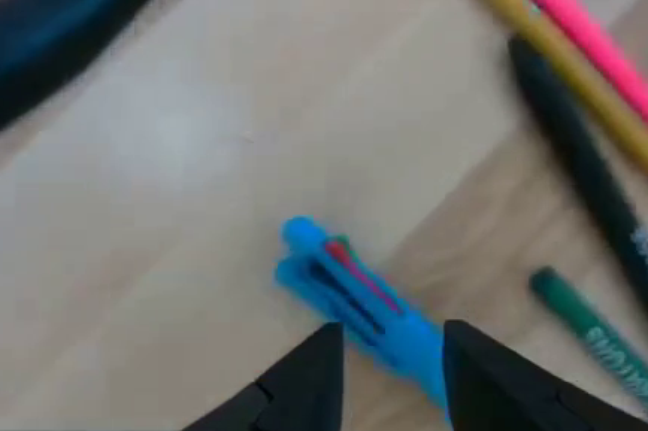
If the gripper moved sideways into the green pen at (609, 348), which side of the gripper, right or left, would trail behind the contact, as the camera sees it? left
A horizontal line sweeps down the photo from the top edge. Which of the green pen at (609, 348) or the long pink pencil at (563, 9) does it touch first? the long pink pencil
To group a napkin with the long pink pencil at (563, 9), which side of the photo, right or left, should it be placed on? right
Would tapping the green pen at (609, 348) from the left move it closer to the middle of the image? no
